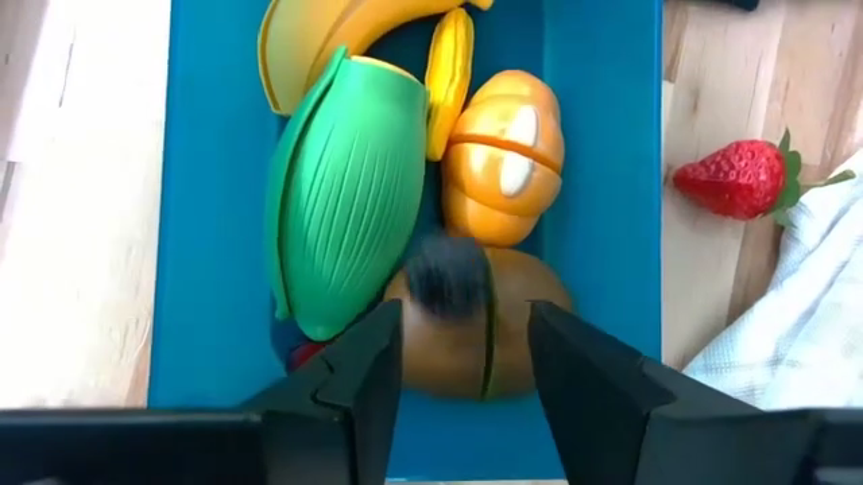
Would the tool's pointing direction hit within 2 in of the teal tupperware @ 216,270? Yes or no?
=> no
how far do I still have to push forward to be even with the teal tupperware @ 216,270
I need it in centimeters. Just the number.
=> 1.4
